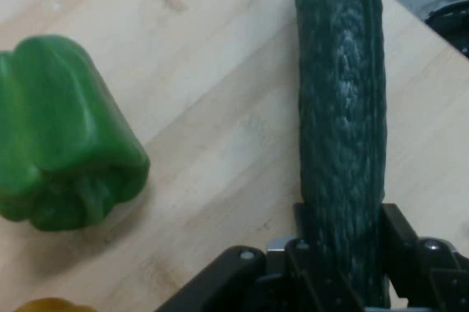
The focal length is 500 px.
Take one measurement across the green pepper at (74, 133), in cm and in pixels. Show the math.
Real span ≈ 9.0 cm
Endpoints: (74, 41), (74, 229)
Span in the image = 229 - 41 = 188 px
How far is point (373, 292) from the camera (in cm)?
16.2
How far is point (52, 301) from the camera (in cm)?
21.8
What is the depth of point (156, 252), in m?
0.25
